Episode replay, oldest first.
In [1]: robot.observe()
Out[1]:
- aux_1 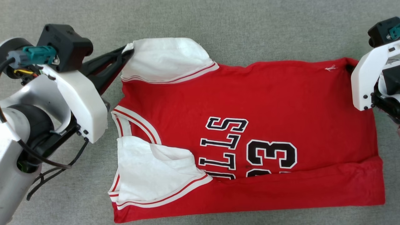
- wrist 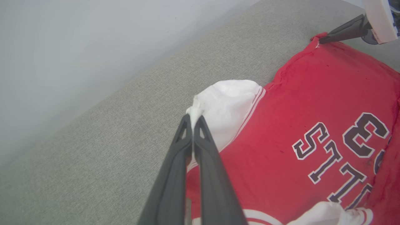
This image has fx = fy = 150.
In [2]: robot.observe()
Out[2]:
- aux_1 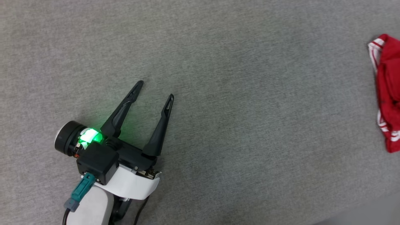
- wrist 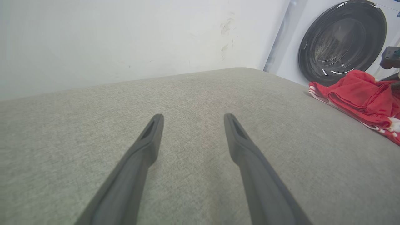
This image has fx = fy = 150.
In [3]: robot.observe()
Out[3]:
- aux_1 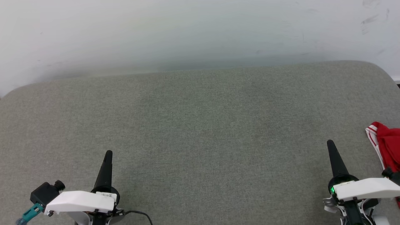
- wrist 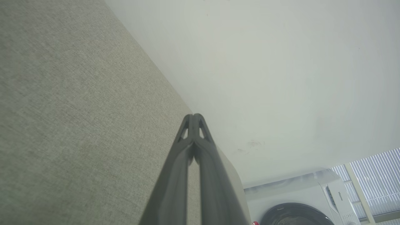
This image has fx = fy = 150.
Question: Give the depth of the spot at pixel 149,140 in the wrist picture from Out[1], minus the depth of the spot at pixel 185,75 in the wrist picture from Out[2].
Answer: -0.145 m

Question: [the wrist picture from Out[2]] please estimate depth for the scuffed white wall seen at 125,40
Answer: 0.426 m

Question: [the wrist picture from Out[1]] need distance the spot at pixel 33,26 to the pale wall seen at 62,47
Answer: 0.060 m

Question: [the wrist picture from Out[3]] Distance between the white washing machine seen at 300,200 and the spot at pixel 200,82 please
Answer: 1.091 m

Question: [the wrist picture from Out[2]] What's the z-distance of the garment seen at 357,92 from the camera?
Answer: 0.308 m

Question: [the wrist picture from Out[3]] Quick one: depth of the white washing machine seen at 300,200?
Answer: 1.027 m

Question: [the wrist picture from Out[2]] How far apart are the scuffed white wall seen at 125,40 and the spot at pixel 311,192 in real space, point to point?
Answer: 0.501 m

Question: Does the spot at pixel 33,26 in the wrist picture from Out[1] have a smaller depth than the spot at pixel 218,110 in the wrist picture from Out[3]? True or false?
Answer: true

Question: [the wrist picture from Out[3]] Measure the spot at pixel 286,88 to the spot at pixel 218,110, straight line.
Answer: 0.312 m

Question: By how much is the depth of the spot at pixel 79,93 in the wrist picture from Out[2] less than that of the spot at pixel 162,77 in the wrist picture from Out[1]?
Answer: 0.090 m

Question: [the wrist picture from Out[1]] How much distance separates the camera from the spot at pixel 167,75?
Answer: 0.316 m

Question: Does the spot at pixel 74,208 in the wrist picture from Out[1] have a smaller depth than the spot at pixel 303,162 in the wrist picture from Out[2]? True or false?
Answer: false

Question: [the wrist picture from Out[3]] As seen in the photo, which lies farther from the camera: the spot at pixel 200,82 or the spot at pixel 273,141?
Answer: the spot at pixel 273,141

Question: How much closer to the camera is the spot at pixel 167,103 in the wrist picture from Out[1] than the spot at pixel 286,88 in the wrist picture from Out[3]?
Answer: 0.383 m

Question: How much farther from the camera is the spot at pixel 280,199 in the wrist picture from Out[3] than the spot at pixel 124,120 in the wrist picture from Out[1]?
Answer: 0.818 m

